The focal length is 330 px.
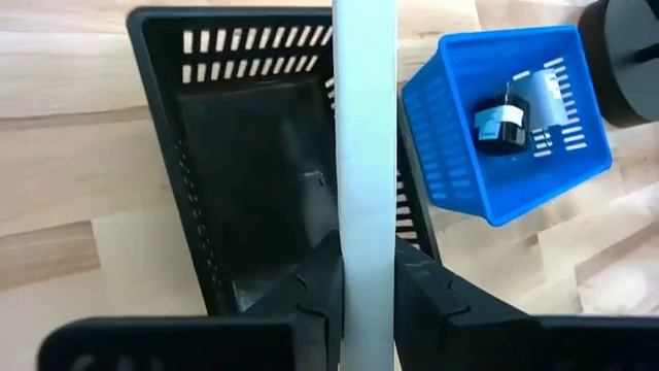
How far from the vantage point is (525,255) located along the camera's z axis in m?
0.286

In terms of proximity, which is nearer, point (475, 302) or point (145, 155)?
point (475, 302)

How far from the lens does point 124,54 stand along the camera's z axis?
0.163 meters

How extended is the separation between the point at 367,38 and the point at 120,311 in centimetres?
16.1

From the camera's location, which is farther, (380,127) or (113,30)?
(113,30)

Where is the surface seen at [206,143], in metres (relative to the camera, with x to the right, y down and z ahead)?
(-0.067, -0.024, 0.176)

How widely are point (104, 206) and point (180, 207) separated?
2.50 inches

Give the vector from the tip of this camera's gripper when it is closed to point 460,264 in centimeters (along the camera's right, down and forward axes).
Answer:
(8.7, 3.8, 14.1)

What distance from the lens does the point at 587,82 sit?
9.86 inches

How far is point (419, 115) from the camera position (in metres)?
0.219

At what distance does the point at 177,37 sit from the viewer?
130 mm

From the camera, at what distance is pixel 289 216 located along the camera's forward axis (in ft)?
0.633

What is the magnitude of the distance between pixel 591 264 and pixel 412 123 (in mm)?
259

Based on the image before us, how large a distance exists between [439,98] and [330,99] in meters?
0.065

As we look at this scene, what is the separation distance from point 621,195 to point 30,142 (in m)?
0.509

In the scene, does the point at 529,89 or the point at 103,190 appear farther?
the point at 529,89

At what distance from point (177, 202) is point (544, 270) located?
310 millimetres

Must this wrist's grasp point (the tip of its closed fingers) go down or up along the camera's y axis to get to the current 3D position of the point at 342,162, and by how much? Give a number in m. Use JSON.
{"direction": "up", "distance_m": 0.025}

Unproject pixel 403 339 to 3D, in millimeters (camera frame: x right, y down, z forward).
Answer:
(17, 36, 80)

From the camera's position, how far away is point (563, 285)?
307 mm

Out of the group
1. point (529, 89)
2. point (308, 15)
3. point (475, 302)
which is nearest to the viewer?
point (475, 302)

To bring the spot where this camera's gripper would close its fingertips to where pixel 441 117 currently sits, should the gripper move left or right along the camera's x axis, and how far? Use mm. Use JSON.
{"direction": "right", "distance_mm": 54}

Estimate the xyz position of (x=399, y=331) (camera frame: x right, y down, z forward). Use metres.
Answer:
(0.017, 0.036, 0.083)

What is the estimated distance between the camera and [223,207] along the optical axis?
177 mm

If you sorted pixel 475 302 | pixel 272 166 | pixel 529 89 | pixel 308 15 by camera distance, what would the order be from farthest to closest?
pixel 529 89, pixel 272 166, pixel 308 15, pixel 475 302

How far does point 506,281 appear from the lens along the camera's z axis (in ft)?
0.893

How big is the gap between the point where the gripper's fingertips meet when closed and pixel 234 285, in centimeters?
9.6
